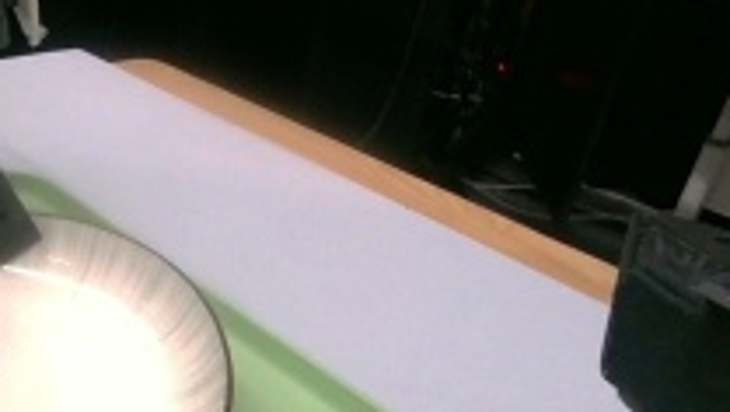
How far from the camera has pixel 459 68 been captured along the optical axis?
1.90m

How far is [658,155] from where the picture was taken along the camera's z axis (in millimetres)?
2165

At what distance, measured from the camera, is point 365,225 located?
20.30 inches

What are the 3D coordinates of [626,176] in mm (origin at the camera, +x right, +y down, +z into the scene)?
(689, -80, 2212)

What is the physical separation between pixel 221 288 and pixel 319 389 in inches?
3.67

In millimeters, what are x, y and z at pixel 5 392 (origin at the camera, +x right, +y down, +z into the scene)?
(-147, 77, 291)

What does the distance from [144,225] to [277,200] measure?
101 millimetres

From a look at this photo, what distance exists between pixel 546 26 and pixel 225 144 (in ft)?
4.65

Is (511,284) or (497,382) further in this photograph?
(511,284)

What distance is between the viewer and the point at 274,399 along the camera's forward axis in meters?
0.34

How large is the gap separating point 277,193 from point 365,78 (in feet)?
4.13

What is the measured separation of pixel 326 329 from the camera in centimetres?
39.8

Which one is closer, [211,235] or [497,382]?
[497,382]

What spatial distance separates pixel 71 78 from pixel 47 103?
0.06 m

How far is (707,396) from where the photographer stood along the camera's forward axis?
0.289ft

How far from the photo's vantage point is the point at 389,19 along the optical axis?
5.592ft

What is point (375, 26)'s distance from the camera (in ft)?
5.58

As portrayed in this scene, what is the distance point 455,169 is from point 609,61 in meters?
0.47

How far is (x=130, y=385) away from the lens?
0.30 m

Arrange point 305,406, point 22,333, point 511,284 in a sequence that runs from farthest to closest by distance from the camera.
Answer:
point 511,284, point 305,406, point 22,333

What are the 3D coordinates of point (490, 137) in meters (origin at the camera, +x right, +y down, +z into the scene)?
(0.314, -0.177, 2.064)

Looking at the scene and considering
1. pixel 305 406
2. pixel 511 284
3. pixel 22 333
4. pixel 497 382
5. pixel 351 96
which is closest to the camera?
pixel 22 333

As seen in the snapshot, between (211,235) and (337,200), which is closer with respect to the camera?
(211,235)
